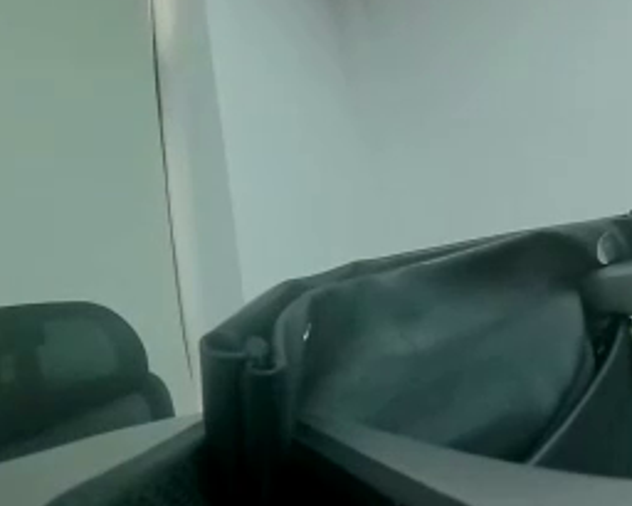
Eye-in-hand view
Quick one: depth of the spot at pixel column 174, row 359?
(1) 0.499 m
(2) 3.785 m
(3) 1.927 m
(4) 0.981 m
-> 4
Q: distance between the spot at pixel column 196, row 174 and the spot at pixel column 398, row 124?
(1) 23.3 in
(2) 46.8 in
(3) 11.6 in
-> 2
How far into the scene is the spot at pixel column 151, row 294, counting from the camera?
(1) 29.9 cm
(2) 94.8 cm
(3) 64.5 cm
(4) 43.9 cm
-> 2
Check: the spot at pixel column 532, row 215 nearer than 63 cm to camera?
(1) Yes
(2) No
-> 2
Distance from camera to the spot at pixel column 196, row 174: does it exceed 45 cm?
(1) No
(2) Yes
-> 2
